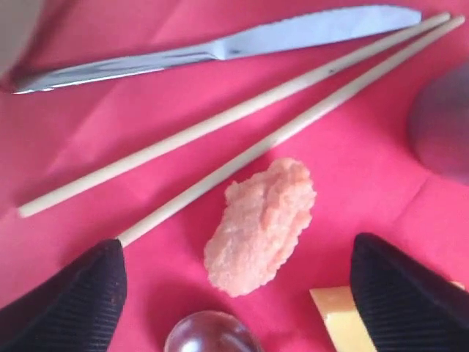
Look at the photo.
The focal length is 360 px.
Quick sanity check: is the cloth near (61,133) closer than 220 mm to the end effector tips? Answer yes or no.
Yes.

